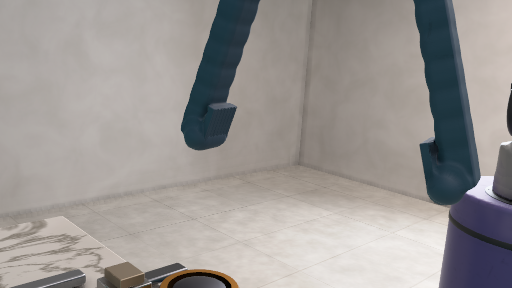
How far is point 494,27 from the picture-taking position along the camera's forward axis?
4.07 meters

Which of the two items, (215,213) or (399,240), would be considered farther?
(215,213)

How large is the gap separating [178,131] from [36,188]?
1.34 meters

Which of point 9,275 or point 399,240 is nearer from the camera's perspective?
point 9,275

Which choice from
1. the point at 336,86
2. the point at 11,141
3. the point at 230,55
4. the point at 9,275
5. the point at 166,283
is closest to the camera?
the point at 230,55

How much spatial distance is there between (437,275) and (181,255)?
5.403 ft

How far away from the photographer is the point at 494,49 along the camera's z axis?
13.415ft

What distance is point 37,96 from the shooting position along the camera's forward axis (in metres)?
3.56

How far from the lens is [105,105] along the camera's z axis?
3944 mm

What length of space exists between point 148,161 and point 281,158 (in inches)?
69.98

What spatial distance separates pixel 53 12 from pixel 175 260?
2022mm

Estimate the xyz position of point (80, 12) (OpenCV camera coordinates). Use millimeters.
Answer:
(-1337, -1002, 3662)

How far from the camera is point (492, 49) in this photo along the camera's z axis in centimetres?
410.0

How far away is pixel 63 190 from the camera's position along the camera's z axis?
3.83 m

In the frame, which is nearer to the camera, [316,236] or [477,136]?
[316,236]

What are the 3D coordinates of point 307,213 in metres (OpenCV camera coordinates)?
(0.438, 0.591, 4.085)

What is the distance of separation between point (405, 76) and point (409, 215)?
138.2 centimetres

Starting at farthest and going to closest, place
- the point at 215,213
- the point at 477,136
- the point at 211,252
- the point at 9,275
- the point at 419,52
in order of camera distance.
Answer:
the point at 419,52, the point at 477,136, the point at 215,213, the point at 211,252, the point at 9,275

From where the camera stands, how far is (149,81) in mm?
4186

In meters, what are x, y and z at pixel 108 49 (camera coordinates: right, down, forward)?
(-1.188, -0.761, 3.872)

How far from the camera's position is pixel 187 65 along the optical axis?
4430 mm

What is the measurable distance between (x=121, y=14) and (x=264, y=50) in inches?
65.68

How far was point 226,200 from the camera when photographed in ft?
14.06
